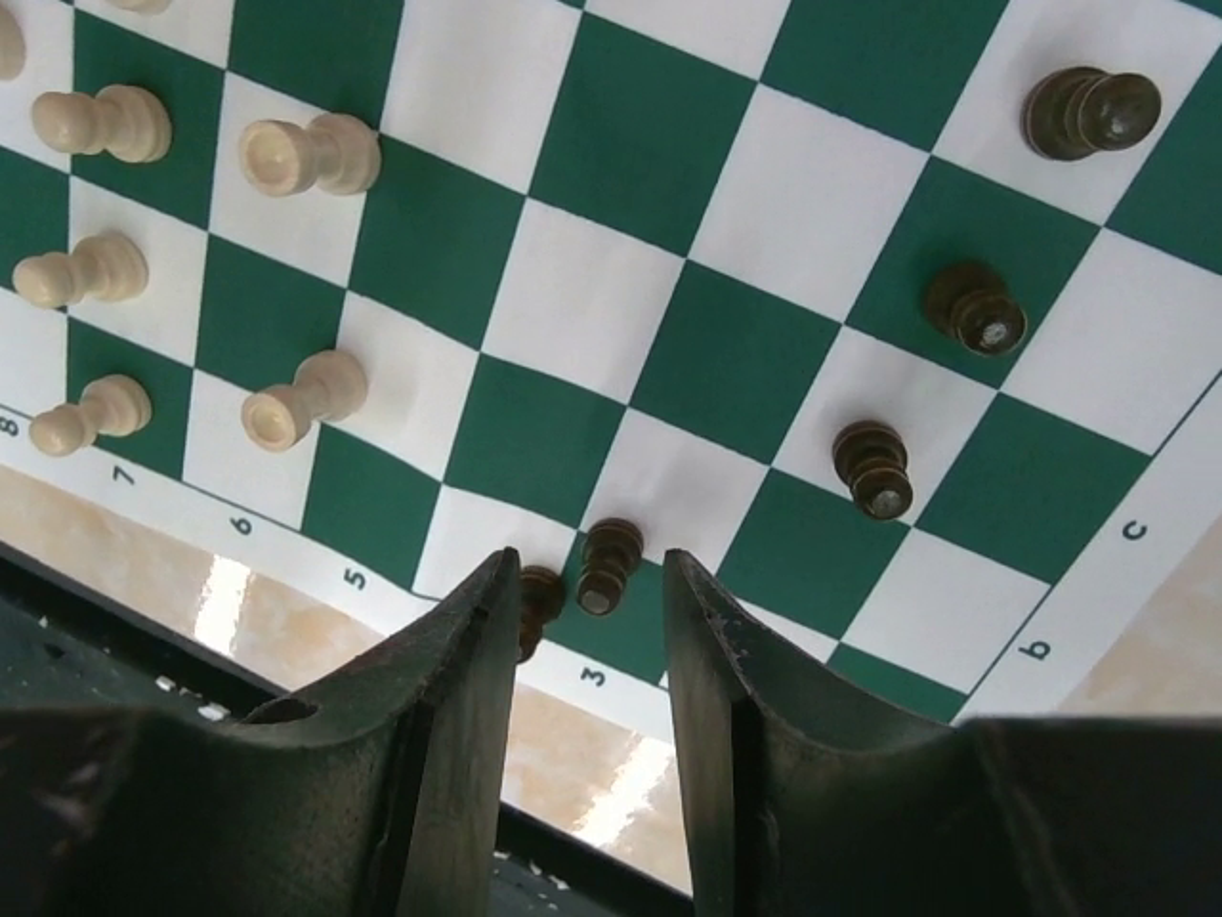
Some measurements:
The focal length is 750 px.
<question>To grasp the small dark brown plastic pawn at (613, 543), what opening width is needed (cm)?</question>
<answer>1.2cm</answer>
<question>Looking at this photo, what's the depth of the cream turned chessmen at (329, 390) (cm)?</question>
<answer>17.8cm</answer>
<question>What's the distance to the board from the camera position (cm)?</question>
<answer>16.2cm</answer>
